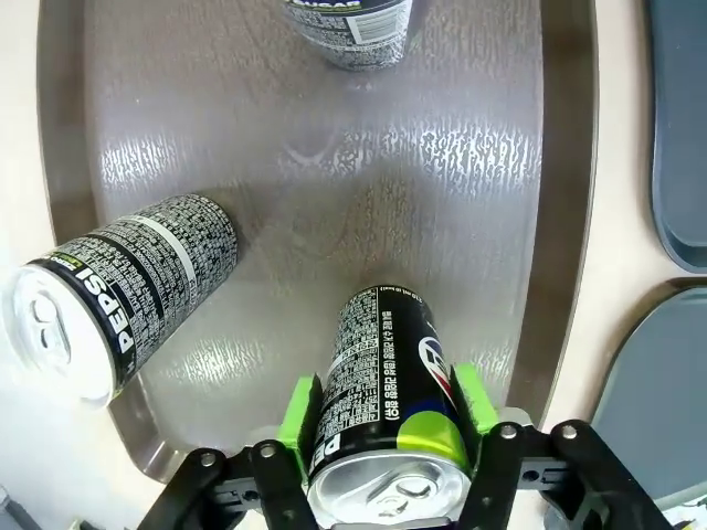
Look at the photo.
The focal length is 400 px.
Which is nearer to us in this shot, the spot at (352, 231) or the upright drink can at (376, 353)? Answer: The upright drink can at (376, 353) is nearer the lens.
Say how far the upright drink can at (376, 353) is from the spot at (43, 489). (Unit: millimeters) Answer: It's about 567 millimeters.
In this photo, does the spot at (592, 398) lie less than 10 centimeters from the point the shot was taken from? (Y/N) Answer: N
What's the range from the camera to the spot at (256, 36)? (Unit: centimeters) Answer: I'd say 16.1 centimeters.
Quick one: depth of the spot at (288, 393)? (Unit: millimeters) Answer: Maybe 244 millimeters.
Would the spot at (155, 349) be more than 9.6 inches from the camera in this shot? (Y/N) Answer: N
